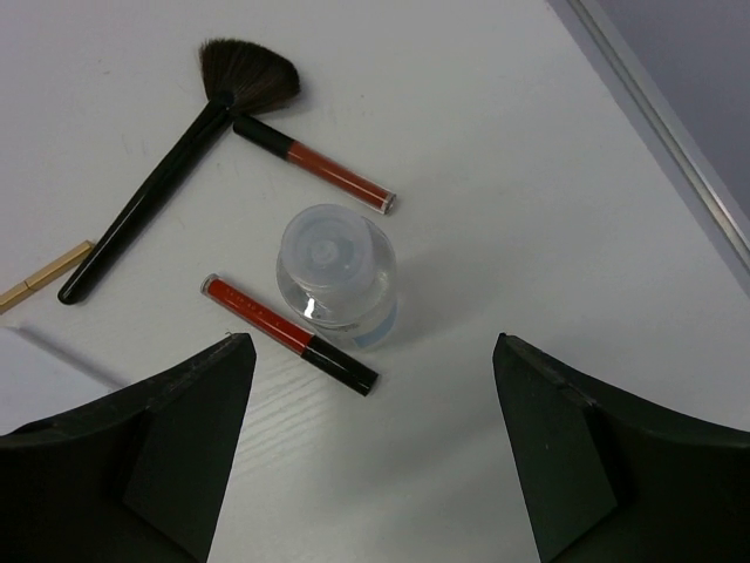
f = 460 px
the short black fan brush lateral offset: 7.4 centimeters to the left
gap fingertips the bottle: 3.2 centimeters
